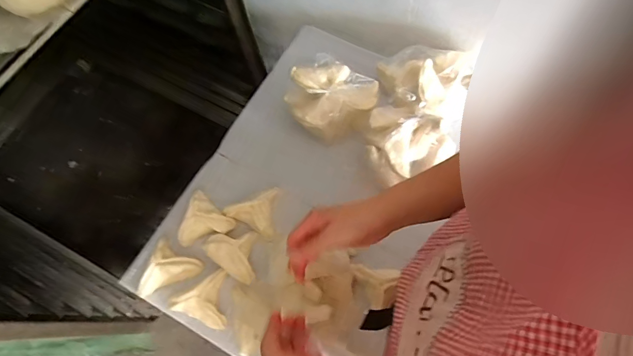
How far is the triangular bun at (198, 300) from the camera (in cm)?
69.3
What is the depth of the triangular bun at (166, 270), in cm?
71.3
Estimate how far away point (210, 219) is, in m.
0.725
